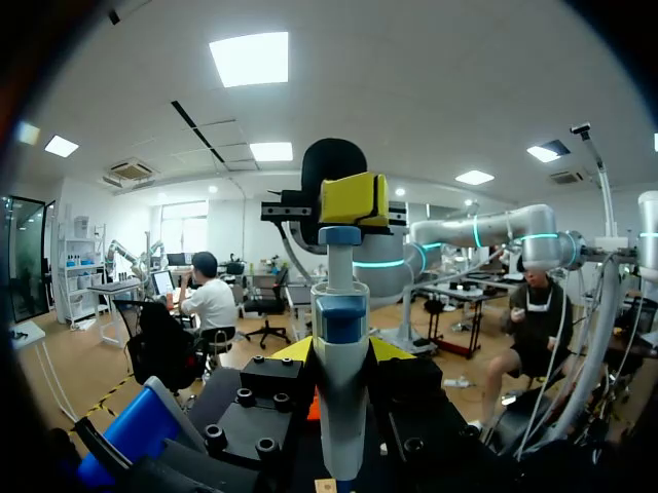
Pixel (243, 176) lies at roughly 3.474 m from the camera.
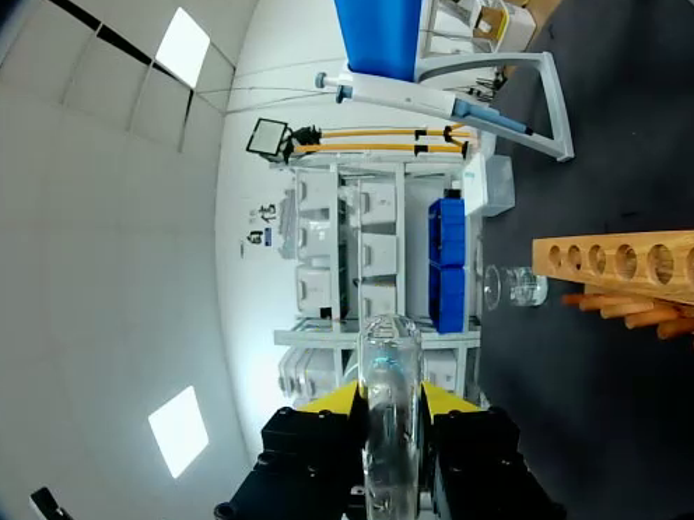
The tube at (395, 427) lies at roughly 0.099 m from the camera.
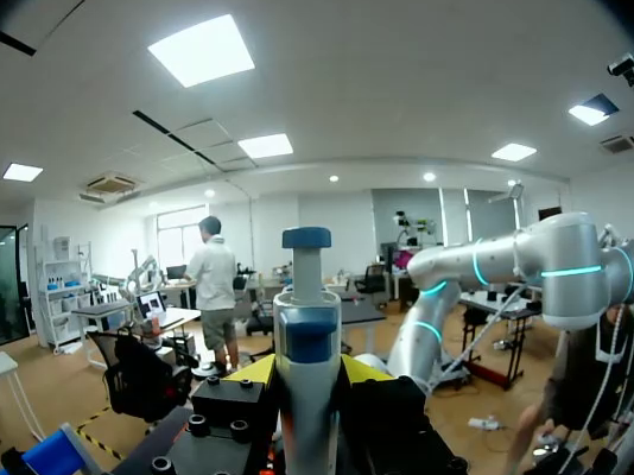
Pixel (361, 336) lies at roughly 3.339 m from the camera.
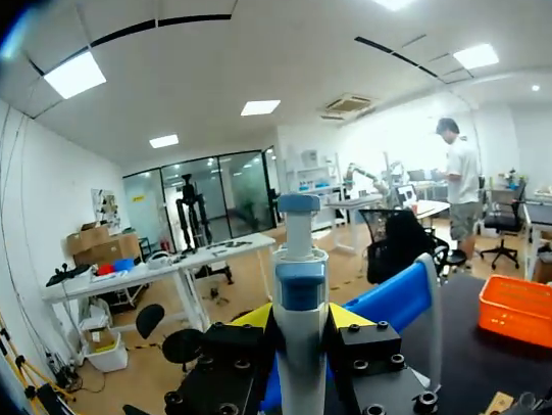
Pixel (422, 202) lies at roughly 2.046 m from the camera.
